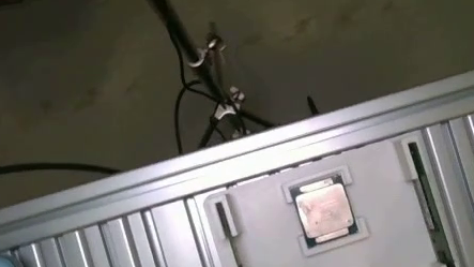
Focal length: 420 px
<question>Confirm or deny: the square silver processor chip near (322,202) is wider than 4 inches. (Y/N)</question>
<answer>N</answer>
